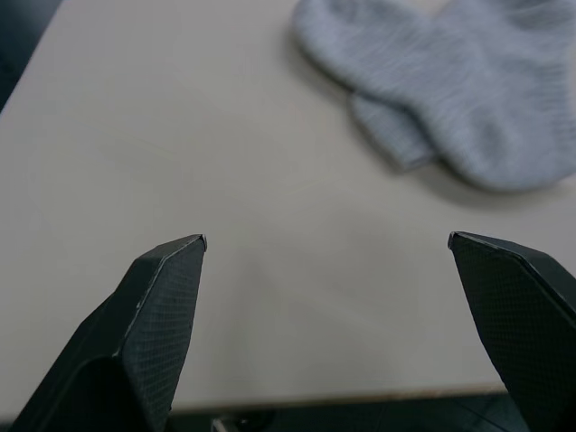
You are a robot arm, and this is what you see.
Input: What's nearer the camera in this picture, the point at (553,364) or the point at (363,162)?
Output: Should be the point at (553,364).
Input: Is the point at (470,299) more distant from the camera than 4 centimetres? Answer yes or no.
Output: Yes
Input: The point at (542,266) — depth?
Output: The camera is 6.7 centimetres from the point at (542,266).
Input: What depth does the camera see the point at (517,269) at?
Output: Close to 7.0 centimetres.
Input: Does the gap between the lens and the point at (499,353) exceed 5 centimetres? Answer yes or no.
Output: Yes
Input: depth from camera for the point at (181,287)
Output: That's 8.0 centimetres.
